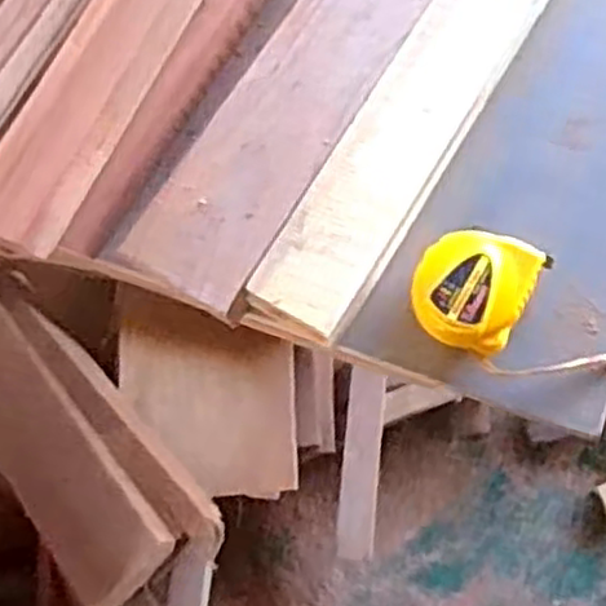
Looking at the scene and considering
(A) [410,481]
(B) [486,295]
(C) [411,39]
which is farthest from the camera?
(A) [410,481]

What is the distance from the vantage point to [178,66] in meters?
0.670

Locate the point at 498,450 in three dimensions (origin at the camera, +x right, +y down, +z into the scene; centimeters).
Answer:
(31.1, 23.3, 138.0)

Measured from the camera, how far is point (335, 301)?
23.71 inches

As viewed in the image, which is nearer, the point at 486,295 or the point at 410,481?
the point at 486,295

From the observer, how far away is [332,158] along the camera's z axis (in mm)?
620

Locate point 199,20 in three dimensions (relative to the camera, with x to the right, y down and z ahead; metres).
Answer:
(-0.080, -0.221, 0.672)

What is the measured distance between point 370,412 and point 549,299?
0.727 metres

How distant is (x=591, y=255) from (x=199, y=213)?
28.3cm

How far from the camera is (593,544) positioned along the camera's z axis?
52.37 inches

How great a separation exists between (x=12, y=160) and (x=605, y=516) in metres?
1.052

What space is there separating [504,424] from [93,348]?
633 mm

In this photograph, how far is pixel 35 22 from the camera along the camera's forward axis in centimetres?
69.5

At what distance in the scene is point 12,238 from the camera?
617 millimetres

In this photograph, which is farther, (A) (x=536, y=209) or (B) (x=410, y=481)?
(B) (x=410, y=481)

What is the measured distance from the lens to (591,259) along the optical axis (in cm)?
60.7

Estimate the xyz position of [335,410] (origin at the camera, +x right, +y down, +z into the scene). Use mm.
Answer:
(52, 158, 1334)

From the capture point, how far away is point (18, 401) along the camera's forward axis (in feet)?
3.898

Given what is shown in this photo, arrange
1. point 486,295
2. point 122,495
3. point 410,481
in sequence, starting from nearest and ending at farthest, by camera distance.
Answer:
1. point 486,295
2. point 122,495
3. point 410,481

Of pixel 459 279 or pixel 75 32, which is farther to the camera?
pixel 75 32

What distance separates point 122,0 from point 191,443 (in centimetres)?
69.0

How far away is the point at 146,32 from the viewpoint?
650mm

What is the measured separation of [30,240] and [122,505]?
22.53 inches
